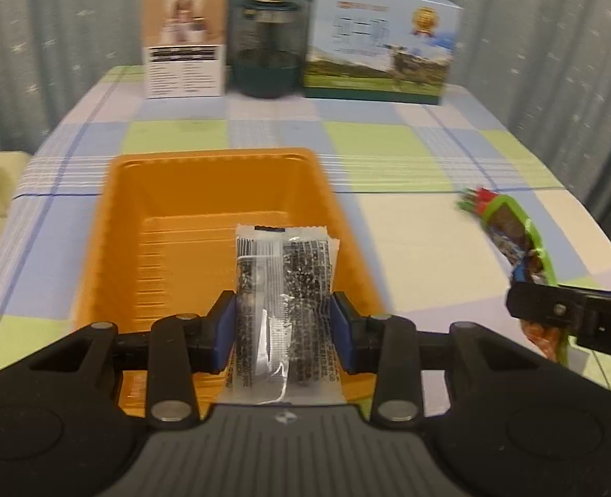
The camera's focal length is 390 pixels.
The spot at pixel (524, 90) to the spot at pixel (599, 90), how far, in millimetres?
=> 296 millimetres
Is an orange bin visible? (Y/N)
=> Y
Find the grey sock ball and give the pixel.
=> I don't see any grey sock ball in this image.
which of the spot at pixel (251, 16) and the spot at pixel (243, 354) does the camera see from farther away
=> The spot at pixel (251, 16)
